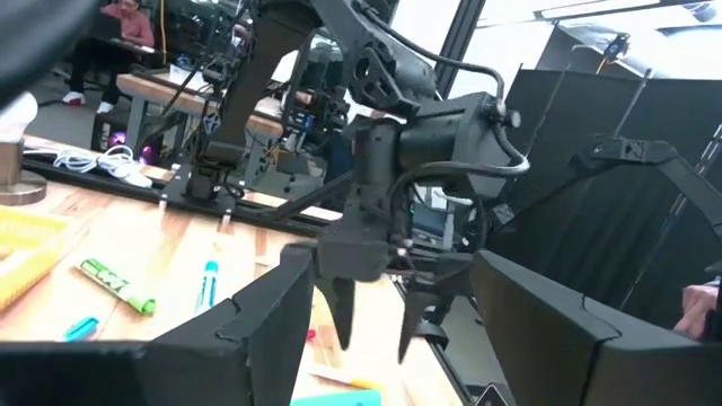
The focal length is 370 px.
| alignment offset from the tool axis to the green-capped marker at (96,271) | Left by 31.3 cm, then down by 15.2 cm. |
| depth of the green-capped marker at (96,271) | 40.8 cm. |
